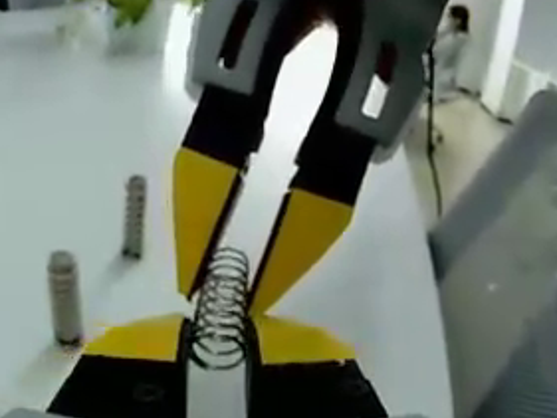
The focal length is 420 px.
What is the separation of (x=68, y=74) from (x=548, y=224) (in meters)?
0.653

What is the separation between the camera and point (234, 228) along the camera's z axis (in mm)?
320

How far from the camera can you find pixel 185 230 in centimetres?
12.9

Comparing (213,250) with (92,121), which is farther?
(92,121)

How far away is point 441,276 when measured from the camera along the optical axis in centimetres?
36.2

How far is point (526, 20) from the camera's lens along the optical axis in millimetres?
3922

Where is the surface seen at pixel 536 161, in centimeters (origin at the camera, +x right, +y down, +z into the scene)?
(21.5, -2.7, 30.0)

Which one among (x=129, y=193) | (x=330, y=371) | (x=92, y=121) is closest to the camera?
(x=330, y=371)

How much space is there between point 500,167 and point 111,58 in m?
0.681

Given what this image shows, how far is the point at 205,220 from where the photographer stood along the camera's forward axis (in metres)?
0.129

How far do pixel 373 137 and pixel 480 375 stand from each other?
215 millimetres

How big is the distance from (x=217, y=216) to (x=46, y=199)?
0.748ft

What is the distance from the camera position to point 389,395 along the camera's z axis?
0.685ft

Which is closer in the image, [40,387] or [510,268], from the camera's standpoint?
[40,387]

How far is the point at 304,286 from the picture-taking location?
0.278 m

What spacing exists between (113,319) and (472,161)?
10.268 feet

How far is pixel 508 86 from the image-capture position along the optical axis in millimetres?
4022

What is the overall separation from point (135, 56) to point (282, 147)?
447 mm

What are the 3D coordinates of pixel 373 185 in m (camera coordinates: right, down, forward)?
(0.100, -0.022, 0.433)

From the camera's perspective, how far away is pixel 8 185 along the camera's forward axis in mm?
291

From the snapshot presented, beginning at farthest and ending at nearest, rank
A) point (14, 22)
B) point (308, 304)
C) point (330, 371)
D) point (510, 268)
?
point (14, 22) > point (510, 268) > point (308, 304) > point (330, 371)

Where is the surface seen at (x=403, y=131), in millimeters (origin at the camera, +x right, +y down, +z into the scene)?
(42, -24, 133)

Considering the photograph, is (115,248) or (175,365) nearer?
(175,365)
